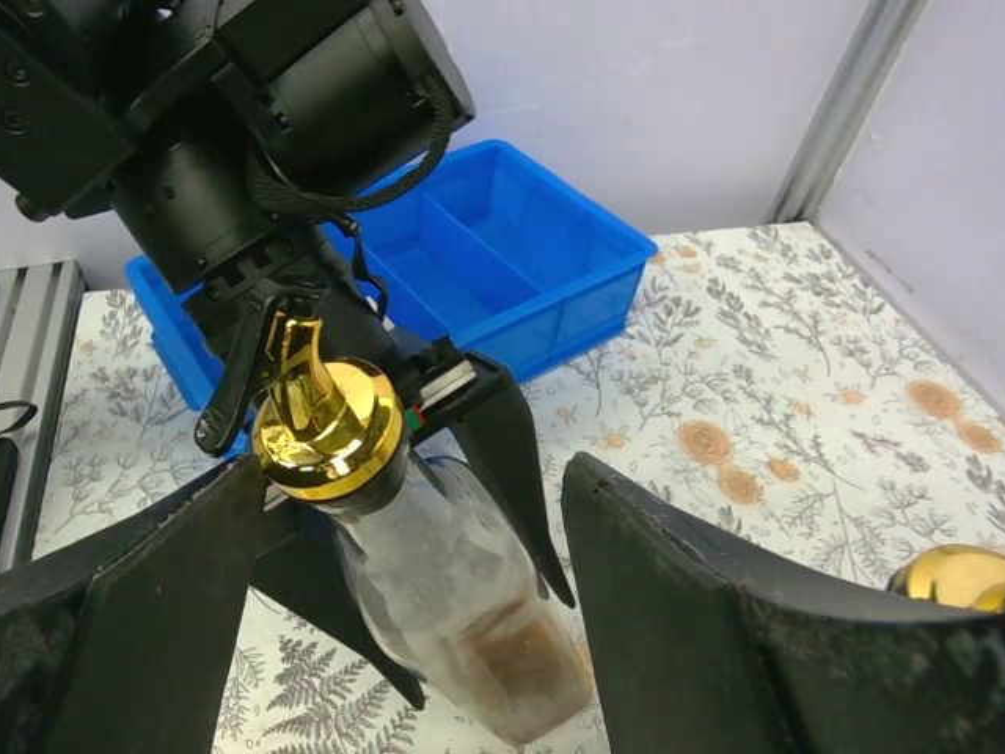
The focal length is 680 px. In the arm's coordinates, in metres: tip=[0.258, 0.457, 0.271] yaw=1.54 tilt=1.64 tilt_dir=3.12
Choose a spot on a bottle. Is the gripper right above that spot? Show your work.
Bottle: at (437, 561)
Going straight down, the gripper lands at: (409, 468)
Offset right in the picture ≈ 0.007 m
Offset up in the picture ≈ -0.006 m
Picture right, in the arm's axes = (cos(yaw), sin(yaw)) = (cos(1.54), sin(1.54)) = (0.031, 1.000)
Picture up, in the arm's axes = (-sin(yaw), cos(yaw)) = (-1.000, 0.031)
Move = offset right * picture right + offset up * picture up = 0.007 * (0.031, 1.000) + (-0.006) * (-1.000, 0.031) = (0.006, 0.007) m
New position = tip + move = (0.258, 0.457) + (0.006, 0.007) = (0.264, 0.464) m
Length of the move = sqrt(0.006^2 + 0.007^2) = 0.009 m
Lined up (within 0.02 m)? 0.009 < 0.02, so yes
